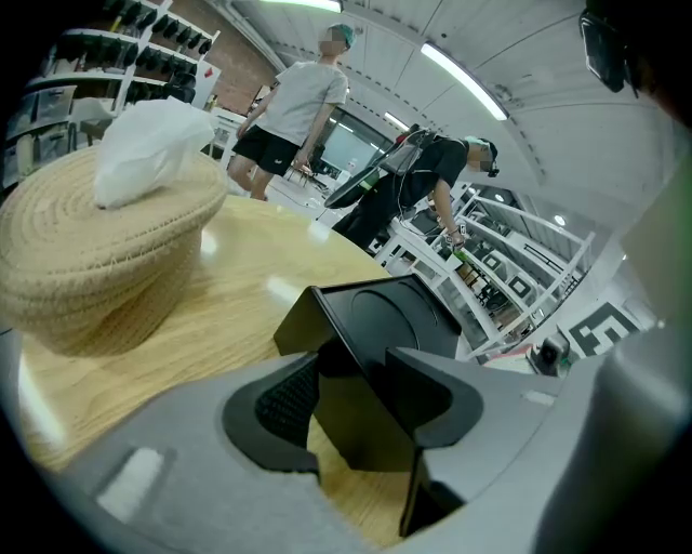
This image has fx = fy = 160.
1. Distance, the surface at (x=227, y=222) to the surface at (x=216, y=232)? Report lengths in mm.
32 millimeters.
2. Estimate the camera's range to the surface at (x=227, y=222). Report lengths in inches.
8.1 inches.
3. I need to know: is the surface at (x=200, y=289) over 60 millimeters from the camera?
Yep.
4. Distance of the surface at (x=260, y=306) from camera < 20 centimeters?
Yep.
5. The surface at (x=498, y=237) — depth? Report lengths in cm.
165.9 centimeters.
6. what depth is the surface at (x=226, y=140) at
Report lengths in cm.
109.7 centimeters.
